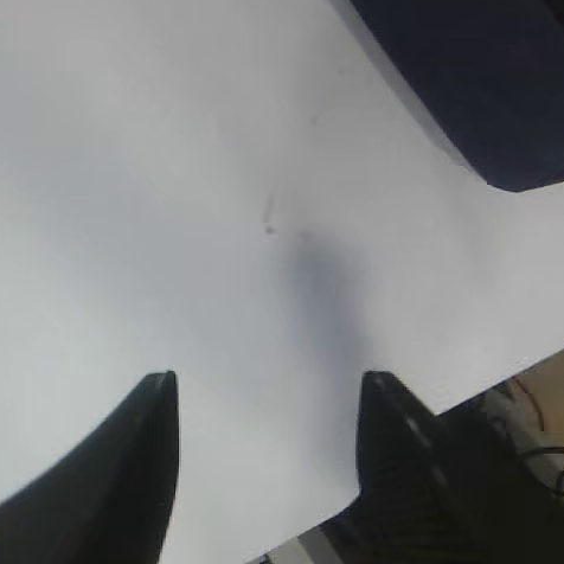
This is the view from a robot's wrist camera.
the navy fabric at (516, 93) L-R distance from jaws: 12.4 centimeters right
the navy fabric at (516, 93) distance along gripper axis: 20.4 centimeters
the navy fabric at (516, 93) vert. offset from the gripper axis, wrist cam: 4.6 centimeters up
